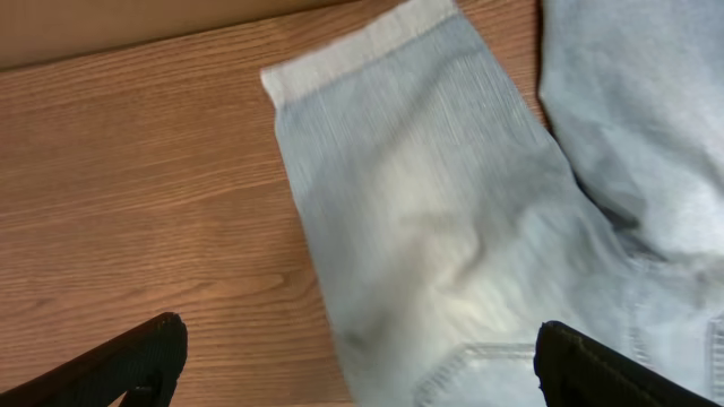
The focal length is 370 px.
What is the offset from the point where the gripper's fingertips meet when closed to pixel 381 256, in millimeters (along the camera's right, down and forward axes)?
(18, 14, 246)

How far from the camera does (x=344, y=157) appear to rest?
13.81 inches

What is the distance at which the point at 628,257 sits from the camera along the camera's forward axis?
313mm

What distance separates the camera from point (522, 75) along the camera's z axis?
0.33 m

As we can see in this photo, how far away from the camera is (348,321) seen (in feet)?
1.12

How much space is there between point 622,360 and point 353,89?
32.1cm

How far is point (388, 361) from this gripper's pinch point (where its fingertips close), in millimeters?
264

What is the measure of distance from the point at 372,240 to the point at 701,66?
0.32 m

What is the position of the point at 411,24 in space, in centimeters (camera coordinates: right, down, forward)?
(4.6, -17.2, 34.9)

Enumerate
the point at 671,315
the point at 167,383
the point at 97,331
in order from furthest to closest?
the point at 97,331, the point at 671,315, the point at 167,383

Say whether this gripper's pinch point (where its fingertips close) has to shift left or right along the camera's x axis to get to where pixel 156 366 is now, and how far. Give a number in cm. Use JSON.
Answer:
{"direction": "left", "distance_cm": 4.6}

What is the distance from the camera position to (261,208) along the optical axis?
14.13 inches

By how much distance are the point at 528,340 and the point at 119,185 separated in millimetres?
427

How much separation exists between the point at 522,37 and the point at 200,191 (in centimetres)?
34.1

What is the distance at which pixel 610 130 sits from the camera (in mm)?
320

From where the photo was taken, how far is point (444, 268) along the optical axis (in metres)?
0.33

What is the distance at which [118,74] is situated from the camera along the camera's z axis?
387 millimetres

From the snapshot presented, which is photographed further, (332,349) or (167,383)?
(332,349)

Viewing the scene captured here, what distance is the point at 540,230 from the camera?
324mm

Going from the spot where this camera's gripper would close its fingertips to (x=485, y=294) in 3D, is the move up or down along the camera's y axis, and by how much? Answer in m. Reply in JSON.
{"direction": "down", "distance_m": 0.046}

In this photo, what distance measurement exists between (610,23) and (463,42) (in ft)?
0.42

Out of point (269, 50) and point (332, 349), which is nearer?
point (332, 349)

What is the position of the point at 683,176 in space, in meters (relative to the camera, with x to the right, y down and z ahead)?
(0.274, -0.024, 0.311)

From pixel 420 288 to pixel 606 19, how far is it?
29.4 centimetres

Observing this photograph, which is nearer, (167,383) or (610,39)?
(167,383)

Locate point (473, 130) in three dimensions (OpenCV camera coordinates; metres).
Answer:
(0.101, -0.068, 0.336)

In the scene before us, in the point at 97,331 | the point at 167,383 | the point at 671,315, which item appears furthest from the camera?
the point at 97,331
